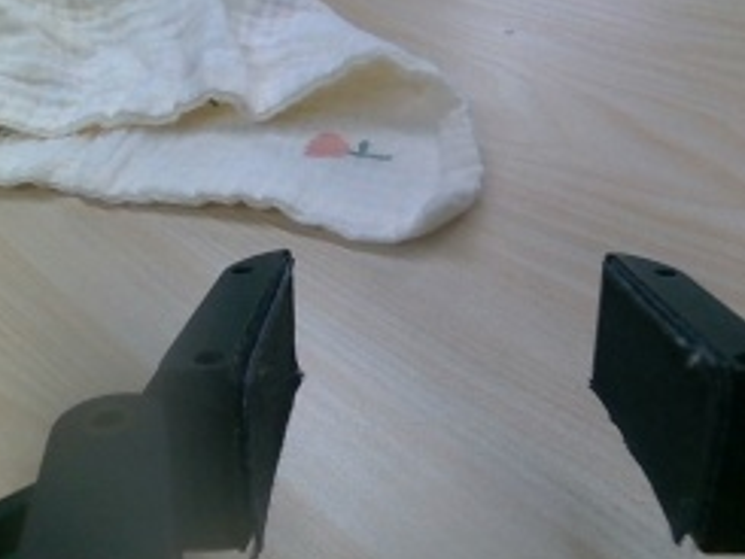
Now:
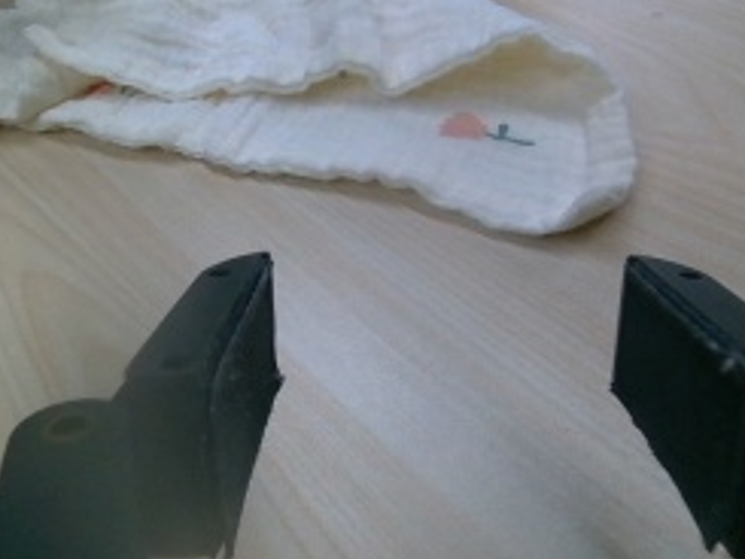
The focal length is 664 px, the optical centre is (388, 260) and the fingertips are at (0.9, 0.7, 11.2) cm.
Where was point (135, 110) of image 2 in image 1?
[9, 150]
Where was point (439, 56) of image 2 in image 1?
[300, 80]
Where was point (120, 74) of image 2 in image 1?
out of view
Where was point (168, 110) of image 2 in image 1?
[43, 148]
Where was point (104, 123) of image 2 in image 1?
out of view
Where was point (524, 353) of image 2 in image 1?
[380, 356]
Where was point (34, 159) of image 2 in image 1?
out of view
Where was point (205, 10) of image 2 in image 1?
[80, 48]
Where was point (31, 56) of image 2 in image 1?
out of view
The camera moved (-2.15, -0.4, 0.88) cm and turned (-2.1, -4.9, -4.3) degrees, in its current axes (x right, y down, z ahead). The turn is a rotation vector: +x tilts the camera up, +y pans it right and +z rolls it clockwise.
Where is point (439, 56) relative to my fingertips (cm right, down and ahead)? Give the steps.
Match in image 1: (300, 80)
Lens distortion: small
Without the rotation = (300, 80) rotated by (2.1, 4.9, 4.3) degrees = (371, 51)
Disparity in x = 371 - 439 = -68 px
Pixels from centre = 371 - 388 = -17 px
Depth = (focal length × move right - pixels from centre × move ahead) / disparity = (664 × (-2.15) - (-17) × 0.88) / (-68) = (-1427.6 - (-14.96)) / (-68) = -1412.64 / (-68) = 20.8 cm
Right of the camera = (x - centre x) × depth / focal length = (439 - 388) × 20.8 / 664 = 1.6 cm
Down from the camera = (y - centre y) × depth / focal length = (56 - 260) × 20.8 / 664 = -6.4 cm
Offset = (right, down, depth) - fingertips = (1.6, -6.4, 20.8) - (0.9, 0.7, 11.2) = (0.7, -7.1, 9.6) cm
Would the fingertips close on that exact spot? no
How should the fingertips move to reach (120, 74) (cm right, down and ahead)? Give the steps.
Match in image 1: out of view, so can't triangulate
Depth ≈ 23.9 cm
Right of the camera = (x - centre x) × depth / focal length = (120 - 388) × 23.9 / 664 = -9.6 cm
Down from the camera = (y - centre y) × depth / focal length = (74 - 260) × 23.9 / 664 = -6.7 cm
Offset = (right, down, depth) - fingertips = (-9.6, -6.7, 23.9) - (0.9, 0.7, 11.2) = (-10.5, -7.4, 12.7) cm
Would the fingertips close on that exact spot? no
